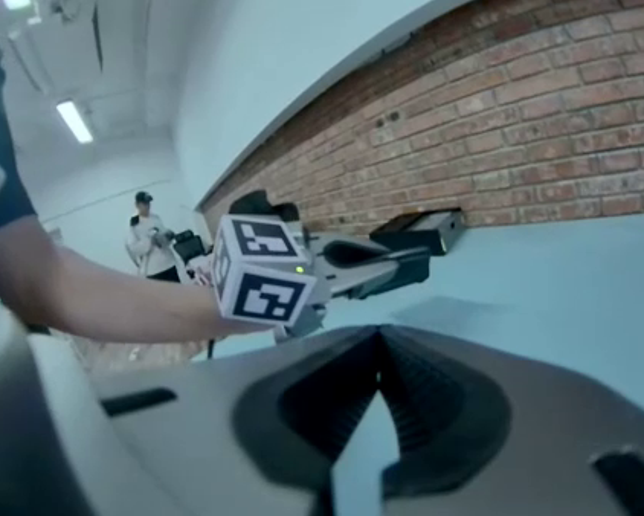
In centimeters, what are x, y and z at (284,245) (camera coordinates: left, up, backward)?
(3.3, 1.1, -20.8)

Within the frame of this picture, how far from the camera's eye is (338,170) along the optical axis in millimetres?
978

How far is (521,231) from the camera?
45.6 centimetres

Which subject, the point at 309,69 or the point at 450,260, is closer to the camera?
the point at 450,260

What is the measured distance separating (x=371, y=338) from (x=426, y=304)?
36.4 cm

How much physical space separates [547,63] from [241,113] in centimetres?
146.1

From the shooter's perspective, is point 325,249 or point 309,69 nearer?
point 325,249

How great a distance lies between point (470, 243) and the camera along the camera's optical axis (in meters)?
0.536

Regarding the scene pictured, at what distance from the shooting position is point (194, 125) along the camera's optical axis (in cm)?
213.3

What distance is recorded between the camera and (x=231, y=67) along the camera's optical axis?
112.4cm

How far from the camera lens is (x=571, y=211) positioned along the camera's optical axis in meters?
0.359

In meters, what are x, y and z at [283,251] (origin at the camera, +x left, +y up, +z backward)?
(0.033, 0.005, -0.201)

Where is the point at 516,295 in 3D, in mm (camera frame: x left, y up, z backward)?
(-325, -81, -306)

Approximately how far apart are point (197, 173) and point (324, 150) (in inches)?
90.19

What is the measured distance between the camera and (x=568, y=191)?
346mm

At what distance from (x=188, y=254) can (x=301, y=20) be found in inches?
141.32

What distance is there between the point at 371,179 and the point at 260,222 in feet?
2.409

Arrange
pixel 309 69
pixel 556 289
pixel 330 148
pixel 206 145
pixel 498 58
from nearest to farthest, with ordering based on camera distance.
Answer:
1. pixel 556 289
2. pixel 498 58
3. pixel 309 69
4. pixel 330 148
5. pixel 206 145

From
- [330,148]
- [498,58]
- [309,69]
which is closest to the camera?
[498,58]

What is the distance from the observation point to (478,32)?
12.63 inches

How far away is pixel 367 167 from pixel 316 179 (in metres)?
0.351

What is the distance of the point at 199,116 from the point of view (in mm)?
1913

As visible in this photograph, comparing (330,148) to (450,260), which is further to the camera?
(330,148)
